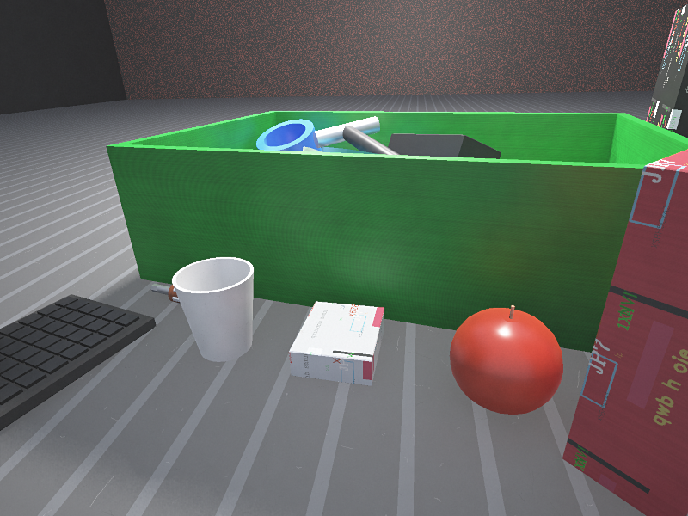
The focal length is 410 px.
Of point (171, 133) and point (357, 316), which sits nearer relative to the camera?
point (357, 316)

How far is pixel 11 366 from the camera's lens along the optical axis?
1.169ft

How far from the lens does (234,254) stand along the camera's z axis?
1.542 ft

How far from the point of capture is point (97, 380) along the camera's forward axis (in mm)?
362

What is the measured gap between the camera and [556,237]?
0.349 metres

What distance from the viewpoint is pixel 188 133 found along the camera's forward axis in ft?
1.879

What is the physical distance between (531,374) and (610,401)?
47mm

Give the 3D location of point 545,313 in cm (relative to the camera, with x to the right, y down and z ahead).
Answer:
(18.5, 5.1, 37.9)

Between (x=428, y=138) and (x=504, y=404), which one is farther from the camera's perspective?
(x=428, y=138)

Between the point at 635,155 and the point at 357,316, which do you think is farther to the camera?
the point at 635,155

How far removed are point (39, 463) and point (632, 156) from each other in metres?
0.690

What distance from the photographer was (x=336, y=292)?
44.6 centimetres

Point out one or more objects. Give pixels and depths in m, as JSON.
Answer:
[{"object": "box", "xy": [339, 343], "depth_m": 0.358}, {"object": "cup", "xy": [220, 309], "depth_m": 0.350}]

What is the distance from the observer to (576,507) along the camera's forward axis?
0.248 meters

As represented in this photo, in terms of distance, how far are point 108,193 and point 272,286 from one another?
2.159 ft

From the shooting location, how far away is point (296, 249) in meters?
0.440

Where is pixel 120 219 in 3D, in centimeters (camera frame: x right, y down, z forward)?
(-41.0, -7.0, 75.9)

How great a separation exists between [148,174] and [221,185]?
9.5 centimetres
